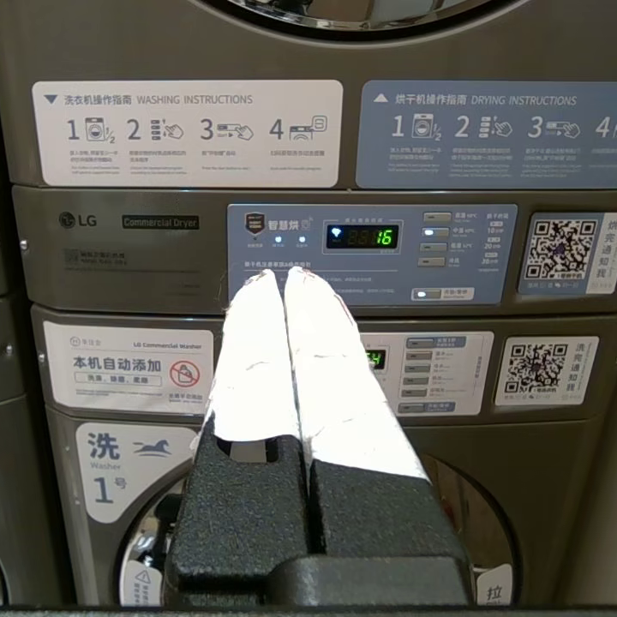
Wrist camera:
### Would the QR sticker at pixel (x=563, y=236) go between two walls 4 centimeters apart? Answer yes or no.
No.

